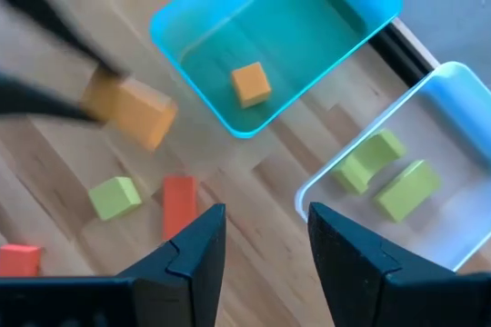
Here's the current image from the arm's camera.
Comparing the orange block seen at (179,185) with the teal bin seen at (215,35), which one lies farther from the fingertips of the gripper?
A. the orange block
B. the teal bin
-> B
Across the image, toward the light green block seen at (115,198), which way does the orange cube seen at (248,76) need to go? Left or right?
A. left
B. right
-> A
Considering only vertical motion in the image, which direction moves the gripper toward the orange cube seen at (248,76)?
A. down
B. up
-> B
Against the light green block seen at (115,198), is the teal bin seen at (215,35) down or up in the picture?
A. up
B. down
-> A
